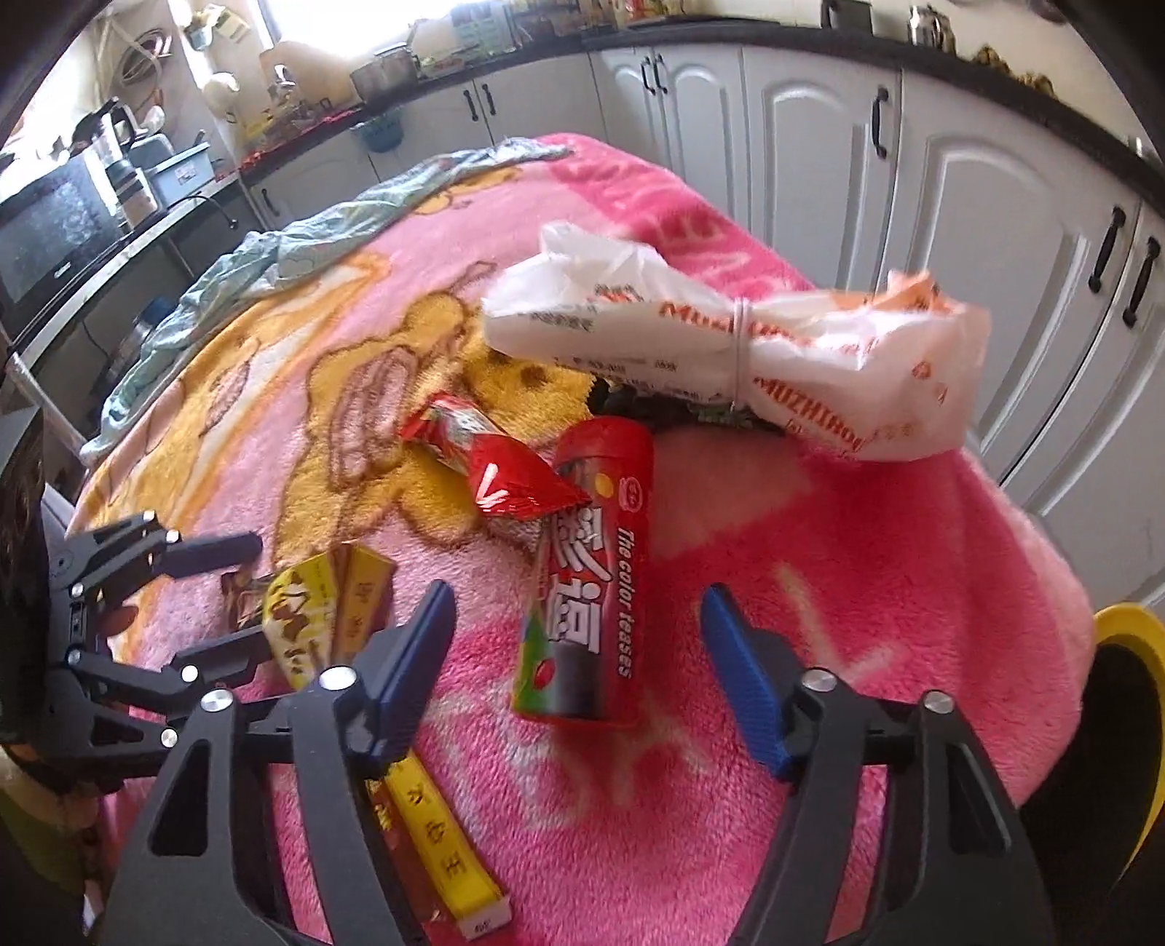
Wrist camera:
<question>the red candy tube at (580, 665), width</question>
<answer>Around 28 mm</answer>
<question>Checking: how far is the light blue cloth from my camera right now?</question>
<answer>Around 403 mm</answer>
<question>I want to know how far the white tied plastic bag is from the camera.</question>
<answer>Around 101 mm</answer>
